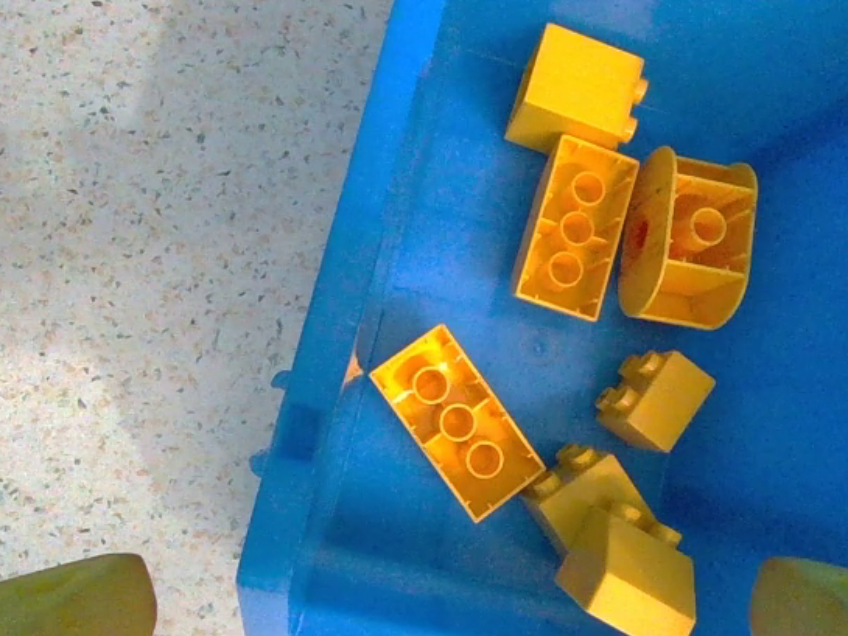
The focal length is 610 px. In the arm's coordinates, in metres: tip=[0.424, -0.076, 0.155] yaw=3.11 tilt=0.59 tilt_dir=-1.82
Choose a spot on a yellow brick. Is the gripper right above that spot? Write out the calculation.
Yellow brick: pixel (581, 87)
Going straight down, the gripper lands at: (397, 494)
Gap right in the image ~ 0.062 m
Gap up in the image ~ 0.147 m
Image right, in the arm's axes = (cos(yaw), sin(yaw)) = (cos(3.11), sin(3.11)) = (-1.000, 0.032)
Image up, in the arm's axes = (-sin(yaw), cos(yaw)) = (-0.032, -1.000)
Move = gap right * image right + gap up * image up = 0.062 * (-1.000, 0.032) + 0.147 * (-0.032, -1.000) = (-0.067, -0.145) m
Goal = tip + move = (0.424, -0.076) + (-0.067, -0.145) = (0.357, -0.221) m
Length of the move = sqrt((-0.067)**2 + (-0.145)**2) = 0.160 m
Lined up (within 0.02 m)? 0.160 >= 0.02, so no
